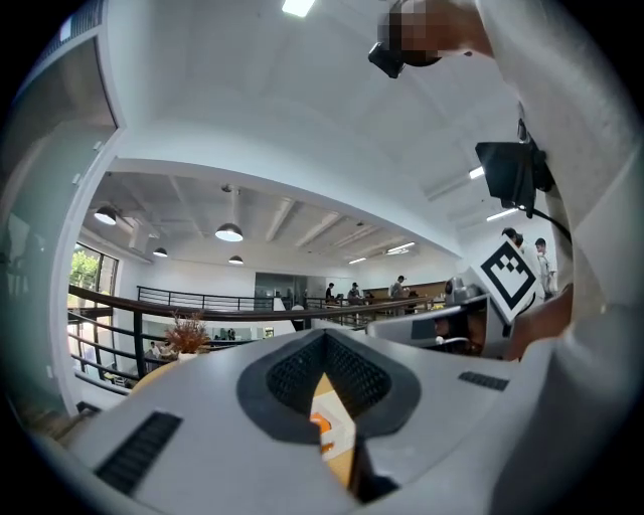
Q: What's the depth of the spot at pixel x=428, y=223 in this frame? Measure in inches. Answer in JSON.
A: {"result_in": 109.3}
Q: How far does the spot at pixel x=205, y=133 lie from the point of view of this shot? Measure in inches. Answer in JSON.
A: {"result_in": 39.9}
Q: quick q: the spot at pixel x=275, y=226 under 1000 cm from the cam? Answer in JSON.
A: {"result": true}
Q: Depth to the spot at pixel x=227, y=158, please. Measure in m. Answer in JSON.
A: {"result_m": 1.069}
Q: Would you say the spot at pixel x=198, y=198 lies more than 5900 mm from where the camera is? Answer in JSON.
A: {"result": false}
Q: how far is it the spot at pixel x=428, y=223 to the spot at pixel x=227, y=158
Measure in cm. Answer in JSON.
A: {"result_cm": 349.6}
